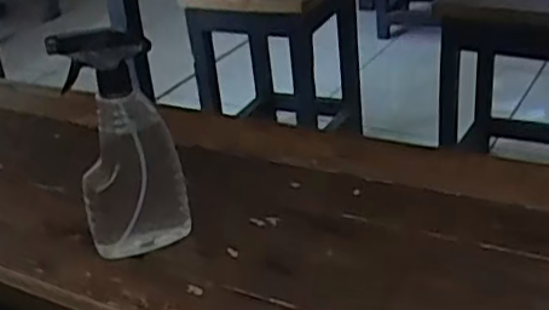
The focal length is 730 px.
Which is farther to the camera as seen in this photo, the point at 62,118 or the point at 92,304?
the point at 62,118

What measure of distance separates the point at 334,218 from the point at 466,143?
37.92 inches

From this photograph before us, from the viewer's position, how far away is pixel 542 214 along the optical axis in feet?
2.302

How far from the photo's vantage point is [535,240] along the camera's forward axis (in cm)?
66.7

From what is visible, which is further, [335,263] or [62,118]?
[62,118]

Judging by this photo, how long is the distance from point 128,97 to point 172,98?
1330mm

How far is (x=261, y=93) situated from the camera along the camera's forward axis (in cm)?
204.8

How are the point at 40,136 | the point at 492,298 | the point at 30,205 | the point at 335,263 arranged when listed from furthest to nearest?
the point at 40,136
the point at 30,205
the point at 335,263
the point at 492,298

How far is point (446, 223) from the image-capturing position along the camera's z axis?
689 mm

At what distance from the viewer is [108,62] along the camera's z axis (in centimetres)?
64.5

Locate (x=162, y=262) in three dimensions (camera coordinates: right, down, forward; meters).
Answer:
(-0.107, 0.103, 0.694)

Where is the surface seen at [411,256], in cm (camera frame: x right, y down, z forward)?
(12.2, 9.0, 65.3)

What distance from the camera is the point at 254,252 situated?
700 mm

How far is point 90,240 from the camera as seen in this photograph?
0.728 m

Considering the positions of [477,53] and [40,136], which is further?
[477,53]

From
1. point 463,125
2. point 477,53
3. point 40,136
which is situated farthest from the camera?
point 463,125

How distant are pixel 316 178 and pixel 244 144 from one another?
0.148 meters

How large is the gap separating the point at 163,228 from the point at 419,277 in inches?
10.33

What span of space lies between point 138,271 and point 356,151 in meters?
0.295

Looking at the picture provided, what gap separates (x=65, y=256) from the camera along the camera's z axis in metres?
0.720

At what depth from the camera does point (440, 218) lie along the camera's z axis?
0.698 m

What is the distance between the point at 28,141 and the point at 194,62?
80.9 cm

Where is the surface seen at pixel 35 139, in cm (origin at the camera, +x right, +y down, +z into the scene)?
(-33.0, -2.1, 99.4)
